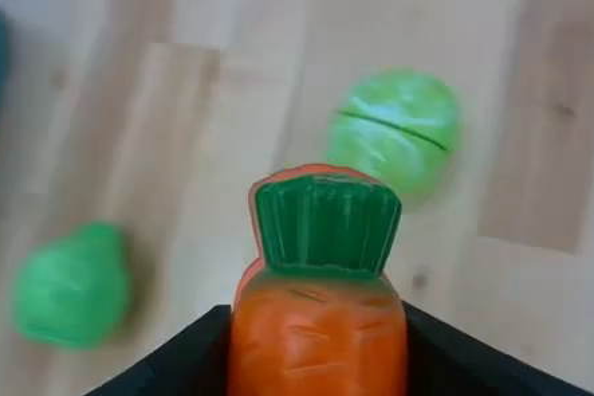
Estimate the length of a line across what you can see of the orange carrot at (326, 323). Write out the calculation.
Actual span ≈ 3.4 cm
Edge pixels: (232, 323), (405, 323)
Apparent span = 405 − 232 = 173 px
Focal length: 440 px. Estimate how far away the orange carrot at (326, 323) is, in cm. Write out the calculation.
Distance = focal length × actual span ÷ apparent span = 440 × 3.4 ÷ 173 = 8.6 cm
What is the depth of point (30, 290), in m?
0.19
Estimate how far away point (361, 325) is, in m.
0.08
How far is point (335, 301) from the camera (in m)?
0.08
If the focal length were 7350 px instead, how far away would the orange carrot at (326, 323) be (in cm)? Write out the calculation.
Distance = focal length × actual span ÷ apparent span = 7350 × 3.4 ÷ 173 = 144.5 cm
